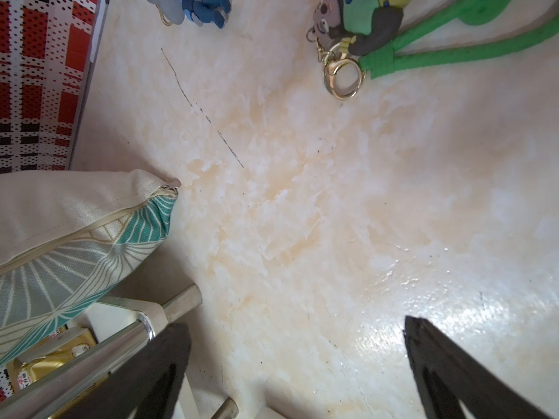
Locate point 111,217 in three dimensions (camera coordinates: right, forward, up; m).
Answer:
(-0.172, 0.255, -0.007)

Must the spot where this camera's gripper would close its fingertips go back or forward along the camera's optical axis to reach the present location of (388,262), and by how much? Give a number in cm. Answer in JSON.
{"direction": "forward", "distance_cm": 6.8}

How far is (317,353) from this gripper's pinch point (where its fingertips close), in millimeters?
154

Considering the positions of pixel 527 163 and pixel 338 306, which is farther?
pixel 338 306

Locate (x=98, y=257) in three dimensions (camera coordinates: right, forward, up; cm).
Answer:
(-18.1, 25.1, -4.5)

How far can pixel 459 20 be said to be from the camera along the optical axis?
0.113 meters

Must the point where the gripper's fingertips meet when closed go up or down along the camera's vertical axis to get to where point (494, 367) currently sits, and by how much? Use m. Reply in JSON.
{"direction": "down", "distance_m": 0.044}

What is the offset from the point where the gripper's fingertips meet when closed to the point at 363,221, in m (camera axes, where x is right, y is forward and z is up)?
(0.055, 0.072, 0.041)

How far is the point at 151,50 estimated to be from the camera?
0.257 metres

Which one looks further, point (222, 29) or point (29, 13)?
point (29, 13)

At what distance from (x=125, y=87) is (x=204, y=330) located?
308 mm

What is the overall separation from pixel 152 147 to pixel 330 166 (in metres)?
0.234

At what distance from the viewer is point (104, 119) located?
35.0 cm

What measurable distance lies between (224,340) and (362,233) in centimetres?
23.7

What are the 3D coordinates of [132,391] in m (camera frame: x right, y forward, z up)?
(-0.042, 0.071, -0.049)

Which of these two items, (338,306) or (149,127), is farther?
(149,127)

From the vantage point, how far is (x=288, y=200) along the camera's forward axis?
20.2 cm

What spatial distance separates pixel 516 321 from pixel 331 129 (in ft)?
0.518

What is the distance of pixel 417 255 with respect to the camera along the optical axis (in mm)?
152

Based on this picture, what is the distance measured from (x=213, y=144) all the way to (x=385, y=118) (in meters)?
0.161

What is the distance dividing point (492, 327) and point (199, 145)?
27.3cm

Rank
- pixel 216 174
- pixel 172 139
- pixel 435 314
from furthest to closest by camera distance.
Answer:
pixel 172 139, pixel 216 174, pixel 435 314

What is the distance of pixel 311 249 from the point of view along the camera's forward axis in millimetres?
199

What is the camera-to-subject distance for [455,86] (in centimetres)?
12.1

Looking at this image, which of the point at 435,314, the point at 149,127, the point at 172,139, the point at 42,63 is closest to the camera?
the point at 435,314

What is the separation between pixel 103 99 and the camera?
13.32 inches

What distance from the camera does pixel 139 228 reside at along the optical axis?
27.8 centimetres
